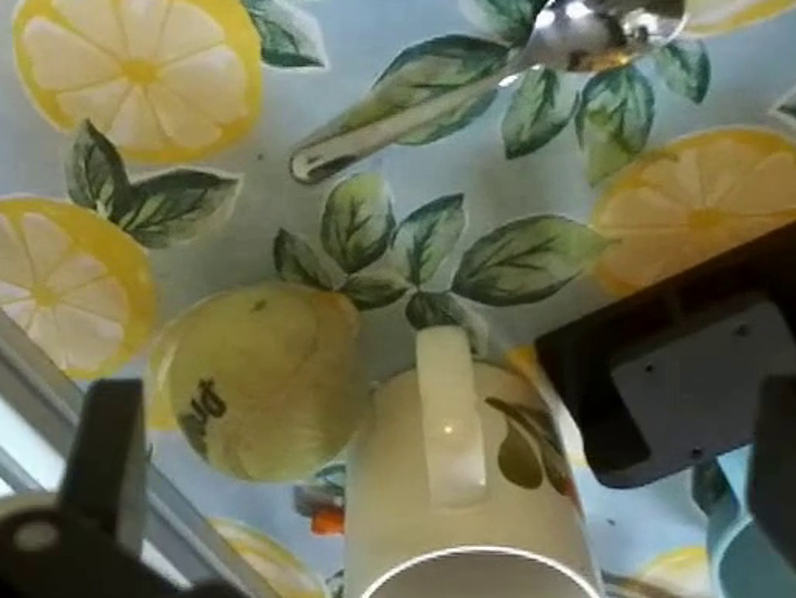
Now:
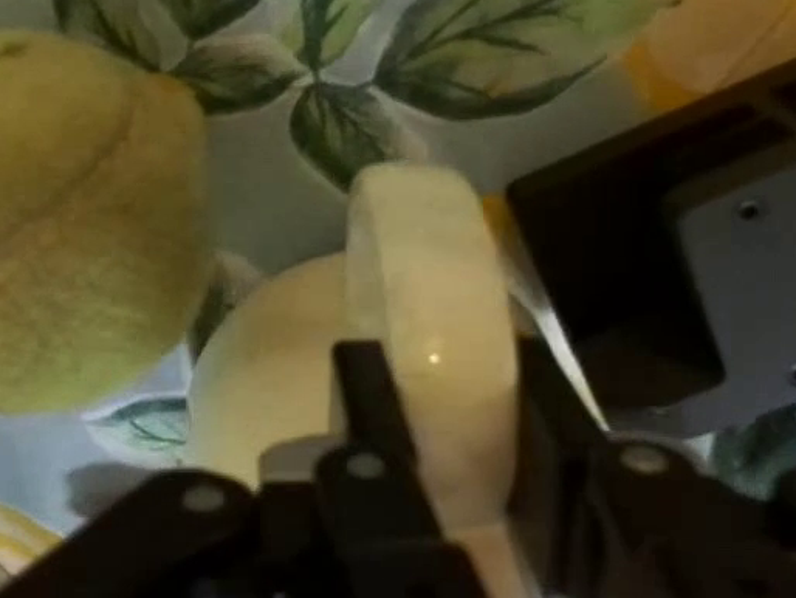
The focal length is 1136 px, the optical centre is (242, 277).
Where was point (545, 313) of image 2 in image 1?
[561, 413]
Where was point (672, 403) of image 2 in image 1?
[624, 468]
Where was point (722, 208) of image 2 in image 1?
[635, 366]
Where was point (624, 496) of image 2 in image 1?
on the gripper
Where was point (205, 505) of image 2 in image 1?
on the gripper
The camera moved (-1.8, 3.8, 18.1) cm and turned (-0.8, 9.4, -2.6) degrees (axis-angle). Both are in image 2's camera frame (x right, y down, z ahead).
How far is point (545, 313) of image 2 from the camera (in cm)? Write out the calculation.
Match in image 1: (561, 413)
Lens distortion: small
Without the rotation = (561, 413) rotated by (0.8, -9.4, 2.6) degrees = (361, 403)
Disparity in x = 361 - 545 = -184 px
Pixels from centre = 361 - 242 = 119 px
Depth = (focal length * move right - pixels from centre * move ahead) / disparity = (1136 * (-1.8) - 119 * 18.1) / (-184) = (-2044.8 - 2153.9) / (-184) = -4198.7 / (-184) = 22.8 cm
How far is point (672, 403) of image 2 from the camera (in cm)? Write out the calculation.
Match in image 1: (624, 468)
Lens distortion: small
Without the rotation = (624, 468) rotated by (0.8, -9.4, 2.6) degrees = (417, 457)
Disparity in x = 417 - 672 = -255 px
Pixels from centre = 417 - 242 = 175 px
Depth = (focal length * move right - pixels from centre * move ahead) / disparity = (1136 * (-1.8) - 175 * 18.1) / (-255) = (-2044.8 - 3167.5) / (-255) = -5212.3 / (-255) = 20.4 cm
